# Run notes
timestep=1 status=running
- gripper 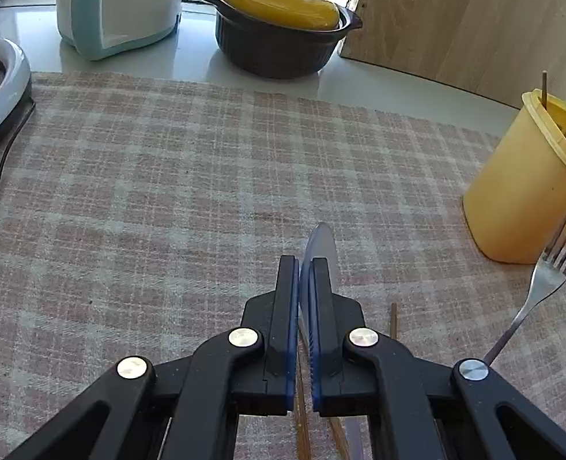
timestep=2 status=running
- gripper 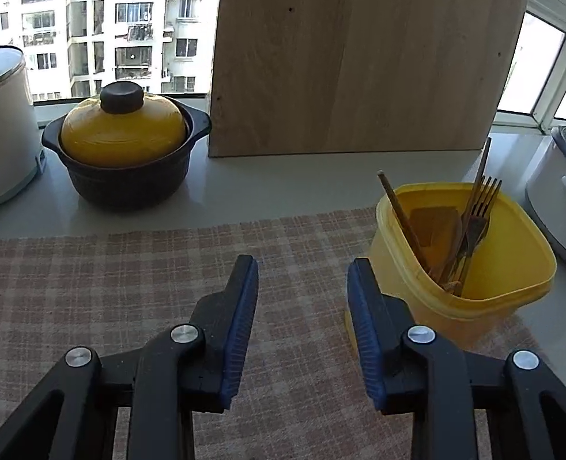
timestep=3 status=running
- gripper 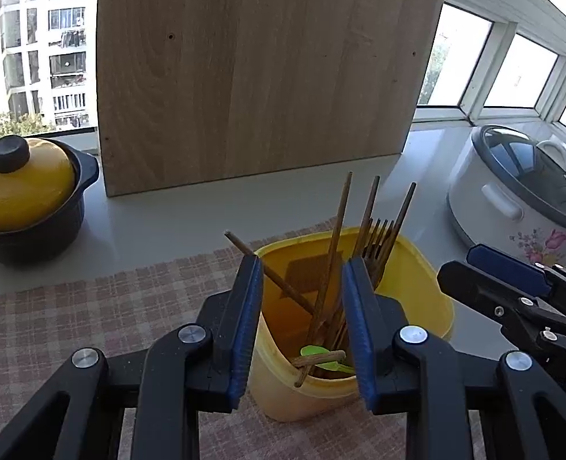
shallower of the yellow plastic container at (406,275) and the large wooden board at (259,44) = yellow plastic container
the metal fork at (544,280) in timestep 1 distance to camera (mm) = 180
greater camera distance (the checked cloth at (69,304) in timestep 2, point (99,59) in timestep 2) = point (99,59) in timestep 2
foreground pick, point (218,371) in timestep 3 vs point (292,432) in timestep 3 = point (218,371) in timestep 3
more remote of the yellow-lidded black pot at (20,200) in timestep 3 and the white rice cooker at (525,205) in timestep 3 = white rice cooker
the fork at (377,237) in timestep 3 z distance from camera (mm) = 285
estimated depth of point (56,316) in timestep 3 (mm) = 304
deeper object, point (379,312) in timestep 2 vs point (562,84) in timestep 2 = point (562,84) in timestep 2
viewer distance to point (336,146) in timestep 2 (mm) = 529
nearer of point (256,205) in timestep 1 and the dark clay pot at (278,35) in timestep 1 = point (256,205) in timestep 1
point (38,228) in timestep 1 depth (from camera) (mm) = 215
